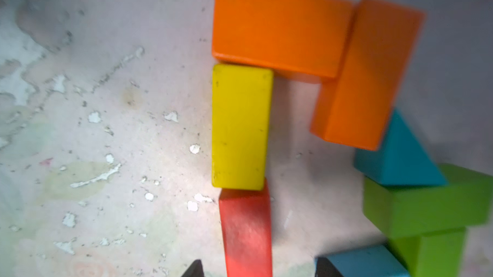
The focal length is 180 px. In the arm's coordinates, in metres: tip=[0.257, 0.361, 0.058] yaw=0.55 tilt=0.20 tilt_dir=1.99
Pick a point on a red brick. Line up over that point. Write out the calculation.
Red brick: pixel (246, 236)
Spot straight below the gripper: (255, 243)
Gap right in the image: about -0.005 m
Gap up in the image: about 0.005 m
Image right, in the arm's axes = (cos(yaw), sin(yaw)) = (cos(0.55), sin(0.55)) = (0.853, 0.523)
Image up, in the arm's axes = (-sin(yaw), cos(yaw)) = (-0.523, 0.853)
Move = gap right * image right + gap up * image up = -0.005 * (0.853, 0.523) + 0.005 * (-0.523, 0.853) = (-0.007, 0.002) m
New position = tip + move = (0.257, 0.361) + (-0.007, 0.002) = (0.250, 0.363) m
Distance to move = sqrt((-0.007)^2 + 0.002^2) = 0.007 m
Lined up to begin with (within 0.02 m)? 0.007 < 0.02, so yes
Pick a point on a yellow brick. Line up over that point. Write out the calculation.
Yellow brick: pixel (241, 126)
Spot straight below the gripper: (255, 243)
Gap right in the image: about -0.007 m
Gap up in the image: about 0.065 m
Image right, in the arm's axes = (cos(yaw), sin(yaw)) = (cos(0.55), sin(0.55)) = (0.853, 0.523)
Image up, in the arm's axes = (-sin(yaw), cos(yaw)) = (-0.523, 0.853)
Move = gap right * image right + gap up * image up = -0.007 * (0.853, 0.523) + 0.065 * (-0.523, 0.853) = (-0.040, 0.052) m
New position = tip + move = (0.257, 0.361) + (-0.040, 0.052) = (0.217, 0.413) m
Distance to move = sqrt((-0.040)^2 + 0.052^2) = 0.066 m
Lined up to begin with (within 0.02 m)? 0.066 >= 0.02, so no
